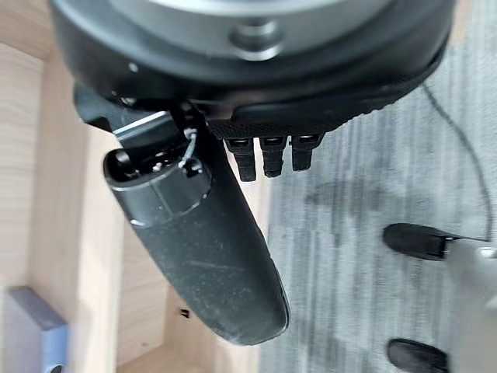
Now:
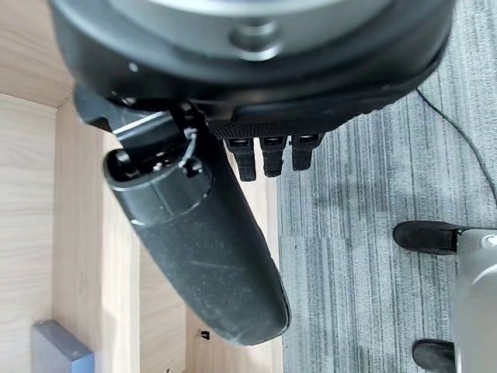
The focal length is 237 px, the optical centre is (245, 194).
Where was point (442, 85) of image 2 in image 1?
[453, 90]
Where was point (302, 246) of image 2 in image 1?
[290, 236]
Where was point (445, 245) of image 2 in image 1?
[432, 251]
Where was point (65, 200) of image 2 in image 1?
[47, 163]
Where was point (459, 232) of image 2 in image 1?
[448, 240]
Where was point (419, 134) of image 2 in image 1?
[423, 136]
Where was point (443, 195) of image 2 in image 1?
[438, 201]
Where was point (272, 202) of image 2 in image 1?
[266, 189]
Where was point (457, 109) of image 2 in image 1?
[465, 116]
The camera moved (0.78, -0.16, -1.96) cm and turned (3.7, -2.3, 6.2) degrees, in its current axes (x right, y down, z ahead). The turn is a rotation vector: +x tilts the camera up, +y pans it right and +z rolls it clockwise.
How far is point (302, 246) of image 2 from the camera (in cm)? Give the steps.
In image 1: (290, 236)
Lens distortion: small
With the camera's turn undone = (290, 236) rotated by (-3.7, 2.3, -6.2) degrees = (306, 247)
Parallax in x = 306 - 302 = 4 px, too small to triangulate
Estimated depth ≈ 69.3 cm
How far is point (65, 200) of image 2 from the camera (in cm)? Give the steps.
In image 1: (47, 163)
Lens distortion: small
With the camera's turn undone = (47, 163) rotated by (-3.7, 2.3, -6.2) degrees = (62, 199)
Parallax in x = 62 - 65 = -3 px, too small to triangulate
Estimated depth ≈ 51.0 cm
